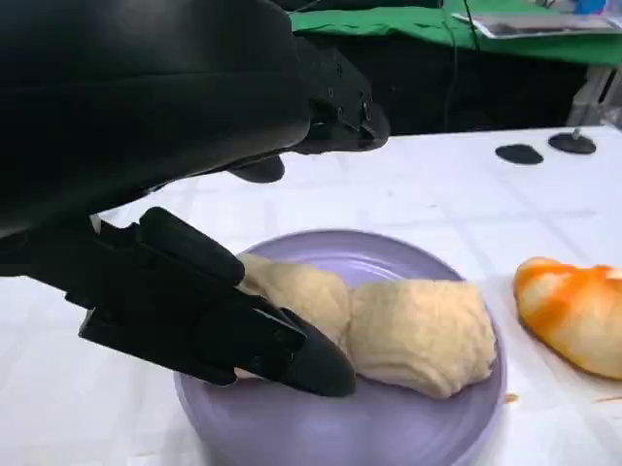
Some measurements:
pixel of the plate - 389,438
